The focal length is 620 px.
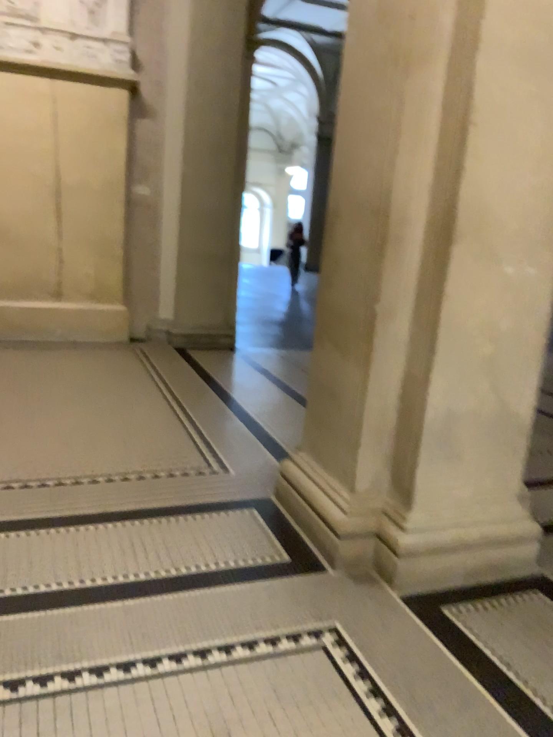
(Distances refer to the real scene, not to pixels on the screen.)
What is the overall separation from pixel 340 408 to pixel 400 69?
4.46 ft

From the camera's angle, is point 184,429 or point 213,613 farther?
point 184,429

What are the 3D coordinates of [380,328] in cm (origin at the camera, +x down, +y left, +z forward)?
(-15, -41, 247)

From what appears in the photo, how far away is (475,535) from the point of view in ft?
8.50

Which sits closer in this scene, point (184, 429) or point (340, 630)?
point (340, 630)

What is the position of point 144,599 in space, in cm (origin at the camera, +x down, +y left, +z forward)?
(85, 49, 226)

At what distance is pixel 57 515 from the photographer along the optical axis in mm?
2828

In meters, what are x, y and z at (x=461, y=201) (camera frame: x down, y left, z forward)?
(-0.60, -0.66, 2.25)

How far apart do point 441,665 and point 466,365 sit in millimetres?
1082

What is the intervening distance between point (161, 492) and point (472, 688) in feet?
5.67

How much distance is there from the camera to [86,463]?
3455mm

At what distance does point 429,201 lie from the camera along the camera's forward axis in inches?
93.7

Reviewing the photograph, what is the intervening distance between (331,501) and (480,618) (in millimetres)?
733

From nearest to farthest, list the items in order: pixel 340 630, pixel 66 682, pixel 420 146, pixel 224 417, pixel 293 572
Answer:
1. pixel 66 682
2. pixel 340 630
3. pixel 420 146
4. pixel 293 572
5. pixel 224 417

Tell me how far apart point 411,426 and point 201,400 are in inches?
99.4

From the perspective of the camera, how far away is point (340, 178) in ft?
9.10

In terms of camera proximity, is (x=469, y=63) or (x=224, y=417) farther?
(x=224, y=417)

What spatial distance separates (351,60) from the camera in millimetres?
2625

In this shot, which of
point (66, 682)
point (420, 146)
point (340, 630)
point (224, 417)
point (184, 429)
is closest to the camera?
point (66, 682)

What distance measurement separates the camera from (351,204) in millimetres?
2635

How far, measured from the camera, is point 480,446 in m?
2.56

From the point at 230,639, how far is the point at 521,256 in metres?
1.77

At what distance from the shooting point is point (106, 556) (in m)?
2.52
